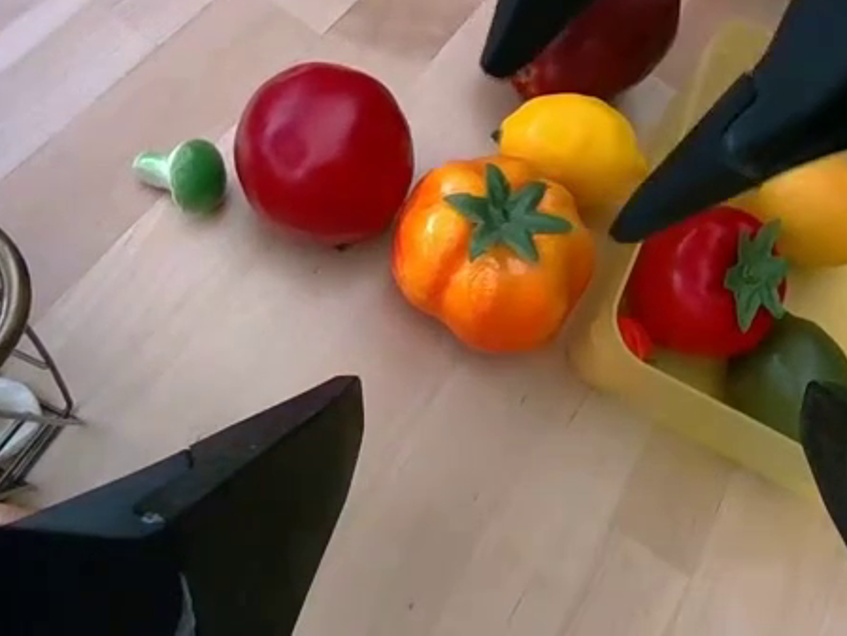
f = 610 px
alignment move for the red ball-shaped fruit?
Answer: Left: 7.8 centimetres, up: 3.1 centimetres
What's the horizontal offset of the orange tomato from the tool tip in this view?
Answer: Left: 1.6 centimetres
What's the remaining forward stroke to the orange tomato?
Answer: About 11.9 centimetres
what's the forward distance to the red ball-shaped fruit from the fingertips along the gripper's axis
Answer: About 13.0 centimetres
